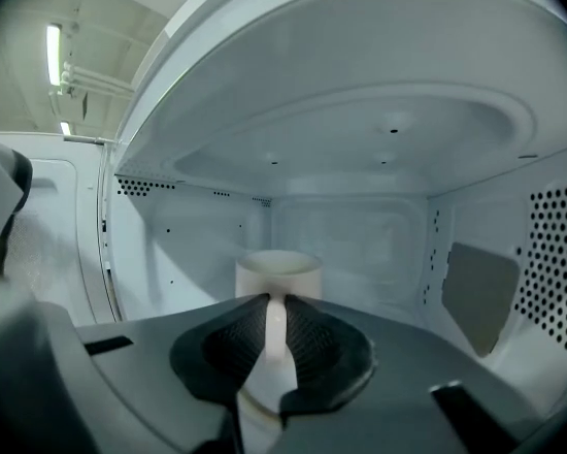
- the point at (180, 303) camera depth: 0.162 m
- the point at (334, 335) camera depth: 0.066 m
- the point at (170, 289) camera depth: 0.152 m
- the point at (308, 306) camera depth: 0.089 m
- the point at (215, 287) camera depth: 0.223 m
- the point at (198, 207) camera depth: 0.189 m
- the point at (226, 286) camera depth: 0.245 m
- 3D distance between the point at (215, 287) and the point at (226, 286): 0.025 m
